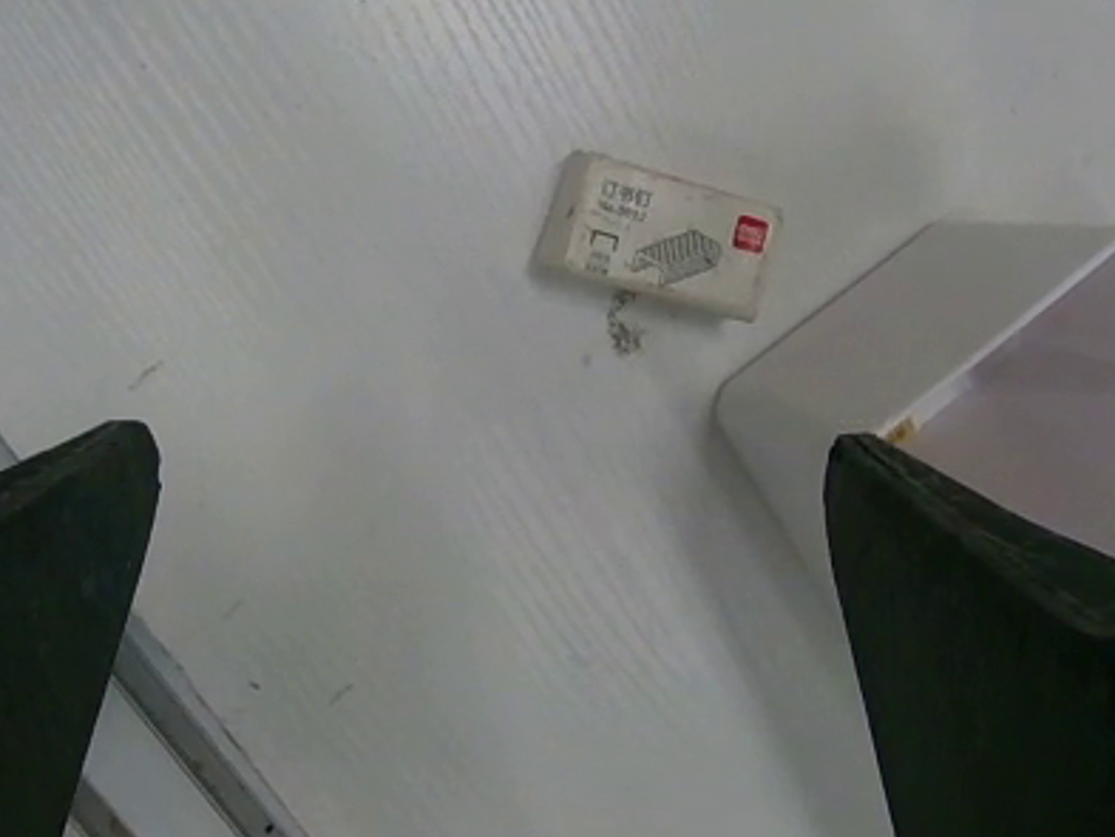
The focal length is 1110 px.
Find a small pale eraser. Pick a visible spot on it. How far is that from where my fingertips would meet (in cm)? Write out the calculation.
Where the fingertips would meet: pixel (484, 450), depth ≈ 14.9 cm
Small pale eraser: pixel (634, 228), depth ≈ 26.7 cm
Ahead = object depth - fingertip depth = 26.7 - 14.9 = 11.8 cm
Right of the fingertips ≈ 3.2 cm
Down from the fingertips ≈ -4.0 cm
Total distance = √(ahead² + right² + down²) = √(11.8² + 3.2² + (-4.0)²) = 12.9 cm
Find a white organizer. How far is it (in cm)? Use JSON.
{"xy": [1062, 364], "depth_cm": 29.5}
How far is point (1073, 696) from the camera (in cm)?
8.3
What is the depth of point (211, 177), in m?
0.254
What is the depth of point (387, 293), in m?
0.268
